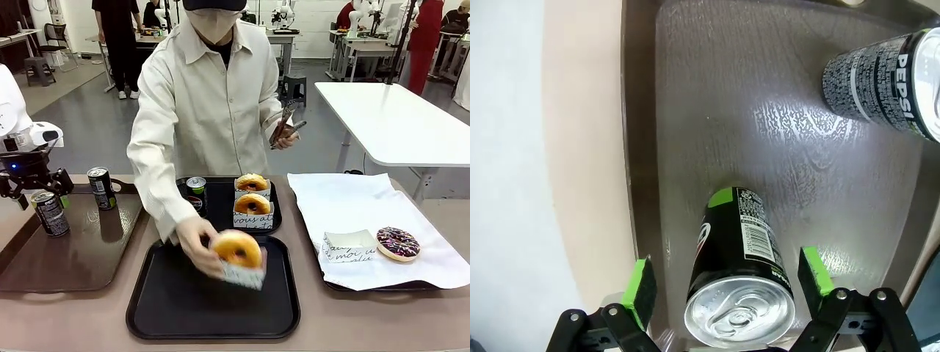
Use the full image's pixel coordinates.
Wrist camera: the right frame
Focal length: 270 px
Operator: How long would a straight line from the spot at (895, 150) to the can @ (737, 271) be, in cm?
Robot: approximately 19.2 cm
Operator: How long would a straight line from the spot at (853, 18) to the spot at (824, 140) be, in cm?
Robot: approximately 10.7 cm
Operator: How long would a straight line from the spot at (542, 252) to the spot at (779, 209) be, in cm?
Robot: approximately 26.1 cm
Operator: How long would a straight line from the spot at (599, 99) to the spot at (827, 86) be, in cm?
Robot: approximately 17.7 cm
